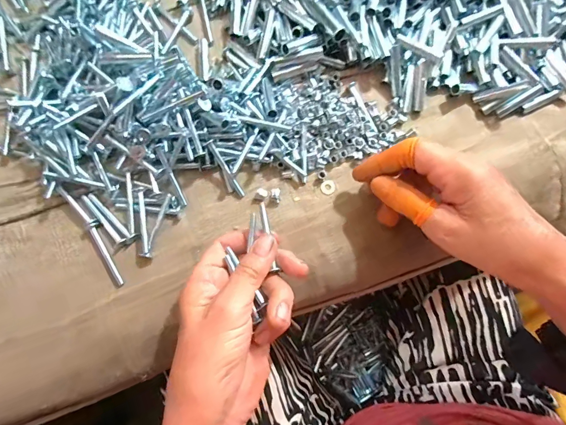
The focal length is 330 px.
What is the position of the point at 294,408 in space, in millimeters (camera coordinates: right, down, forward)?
(12, 208, 356)

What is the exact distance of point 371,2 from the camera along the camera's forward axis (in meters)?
0.31

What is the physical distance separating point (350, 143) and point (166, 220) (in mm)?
179

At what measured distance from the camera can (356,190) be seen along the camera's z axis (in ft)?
1.00

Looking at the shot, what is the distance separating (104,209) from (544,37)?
43.1 cm

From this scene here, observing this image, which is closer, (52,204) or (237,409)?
(237,409)

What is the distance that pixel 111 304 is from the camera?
272 millimetres

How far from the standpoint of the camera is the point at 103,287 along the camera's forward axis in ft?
0.90

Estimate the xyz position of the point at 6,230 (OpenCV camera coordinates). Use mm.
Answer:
(-227, 15, 271)

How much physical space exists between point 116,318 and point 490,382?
38.9 centimetres

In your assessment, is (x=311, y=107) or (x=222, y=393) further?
(x=311, y=107)

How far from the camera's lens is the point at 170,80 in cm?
27.6

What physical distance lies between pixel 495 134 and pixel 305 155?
18.8 cm

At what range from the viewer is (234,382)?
0.21 m

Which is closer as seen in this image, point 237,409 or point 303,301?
point 237,409

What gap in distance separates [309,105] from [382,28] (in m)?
0.10

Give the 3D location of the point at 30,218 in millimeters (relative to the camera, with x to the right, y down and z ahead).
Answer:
(-212, 5, 277)

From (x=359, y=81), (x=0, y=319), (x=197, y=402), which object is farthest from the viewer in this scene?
(x=359, y=81)

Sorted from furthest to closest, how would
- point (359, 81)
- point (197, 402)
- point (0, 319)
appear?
point (359, 81), point (0, 319), point (197, 402)

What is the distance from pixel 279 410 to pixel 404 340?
0.605 ft

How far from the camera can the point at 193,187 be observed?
0.972ft

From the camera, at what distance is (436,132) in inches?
12.58

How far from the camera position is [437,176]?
237mm
